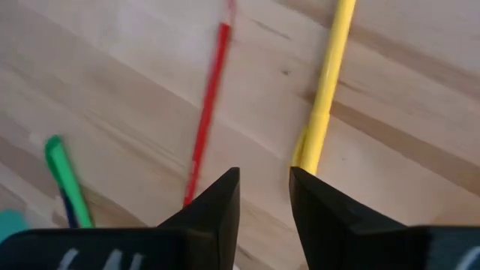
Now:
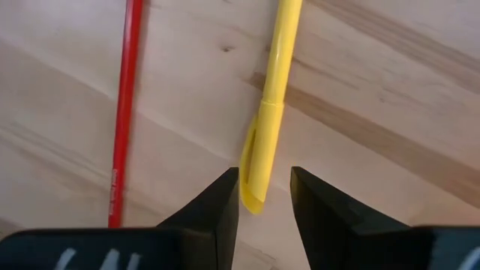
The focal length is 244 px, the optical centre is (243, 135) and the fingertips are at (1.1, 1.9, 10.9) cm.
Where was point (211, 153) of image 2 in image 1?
[270, 152]
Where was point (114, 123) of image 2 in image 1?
[196, 126]
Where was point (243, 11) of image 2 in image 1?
[300, 45]
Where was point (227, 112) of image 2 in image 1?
[284, 120]
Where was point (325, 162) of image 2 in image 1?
[362, 163]
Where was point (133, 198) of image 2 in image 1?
[203, 185]
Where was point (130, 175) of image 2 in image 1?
[203, 167]
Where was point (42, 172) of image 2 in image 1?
[136, 160]
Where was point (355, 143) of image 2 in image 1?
[387, 148]
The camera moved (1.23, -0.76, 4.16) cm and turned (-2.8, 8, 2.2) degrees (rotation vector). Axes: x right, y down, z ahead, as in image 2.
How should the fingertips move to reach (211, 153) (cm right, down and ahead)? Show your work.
Match in image 1: (270, 152)
Lens distortion: small
With the camera's turn undone = (270, 152) rotated by (2.8, -8, -2.2) degrees = (236, 140)
Disparity in x = 236 - 211 = 25 px
Pixels from centre = 236 - 243 = -7 px
Depth = (focal length * move right - pixels from centre * move ahead) / disparity = (244 * 1.23 - (-7) * 4.16) / 25 = (300.12 - (-29.12)) / 25 = 329.24 / 25 = 13.2 cm
Right of the camera = (x - centre x) * depth / focal length = (211 - 243) * 13.2 / 244 = -1.7 cm
Down from the camera = (y - centre y) * depth / focal length = (153 - 135) * 13.2 / 244 = 1.0 cm
From the fingertips = (right, down, depth) - fingertips = (-1.7, 1.0, 13.2) - (1.1, 1.9, 10.9) = (-2.8, -0.9, 2.3) cm
Between the fingers? no
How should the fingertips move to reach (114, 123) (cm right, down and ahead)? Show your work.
Match in image 1: (196, 126)
Lens distortion: small
With the camera's turn undone = (196, 126) rotated by (2.8, -8, -2.2) degrees = (159, 116)
Disparity in x = 159 - 114 = 45 px
Pixels from centre = 159 - 243 = -84 px
Depth = (focal length * move right - pixels from centre * move ahead) / disparity = (244 * 1.23 - (-84) * 4.16) / 45 = (300.12 - (-349.44)) / 45 = 649.56 / 45 = 14.4 cm
Right of the camera = (x - centre x) * depth / focal length = (114 - 243) * 14.4 / 244 = -7.6 cm
Down from the camera = (y - centre y) * depth / focal length = (123 - 135) * 14.4 / 244 = -0.7 cm
From the fingertips = (right, down, depth) - fingertips = (-7.6, -0.7, 14.4) - (1.1, 1.9, 10.9) = (-8.7, -2.6, 3.5) cm
Between the fingers? no
